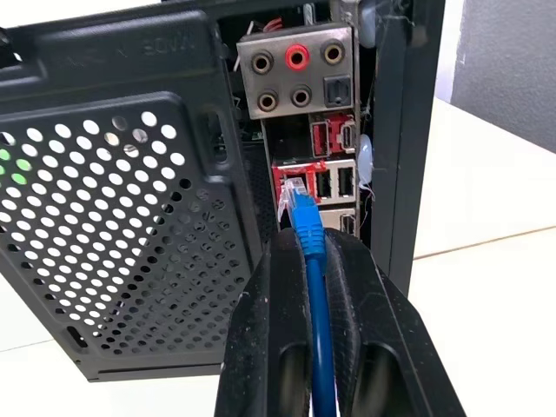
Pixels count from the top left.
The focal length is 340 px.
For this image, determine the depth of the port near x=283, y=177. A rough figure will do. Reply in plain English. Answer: About 14 centimeters.
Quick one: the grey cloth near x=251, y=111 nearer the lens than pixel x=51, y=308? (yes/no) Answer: There isn't a grey cloth in this view.
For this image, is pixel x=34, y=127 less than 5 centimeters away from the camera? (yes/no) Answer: no
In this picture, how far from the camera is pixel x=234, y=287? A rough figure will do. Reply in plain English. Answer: Approximately 17 centimeters.
